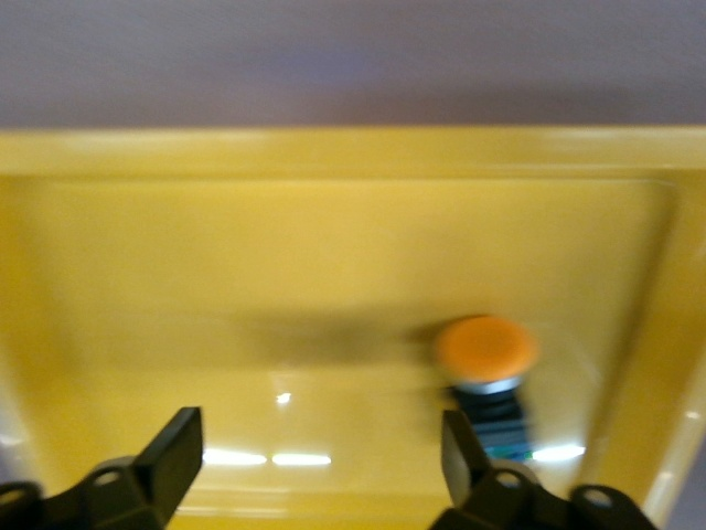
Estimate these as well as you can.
how much further back is point (247, 502) compared to point (146, 325)
From the camera, point (247, 502) is more distant than point (146, 325) by 5.4 centimetres.
Estimate the distance that separates the orange cap seen at (488, 371) and point (645, 445).
The segment joining the orange cap seen at (488, 371) and point (645, 445) has a length of 10.8 centimetres.
Depth-wise, how much farther is the orange cap seen at (488, 371) than point (503, 156)?
Taking point (503, 156) as the reference, the orange cap seen at (488, 371) is farther away by 2.7 centimetres.
What's the distance to point (199, 51) from the camera position?
In this image, the depth of point (199, 51) is roughly 16.3 centimetres.
Point (472, 288) is how far from the camera?
Point (472, 288) appears at a camera distance of 20.2 centimetres.
